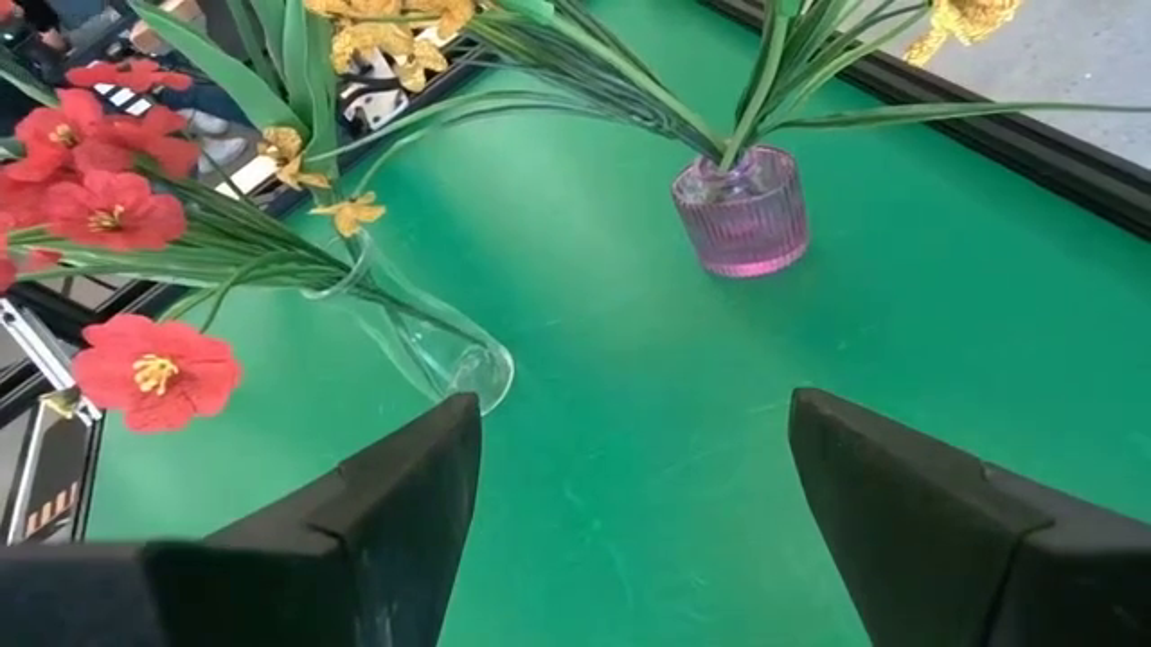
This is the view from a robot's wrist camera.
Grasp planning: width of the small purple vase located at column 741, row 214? That'd be about 7 centimetres.
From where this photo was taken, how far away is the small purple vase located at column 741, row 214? It's roughly 32 centimetres from the lens.
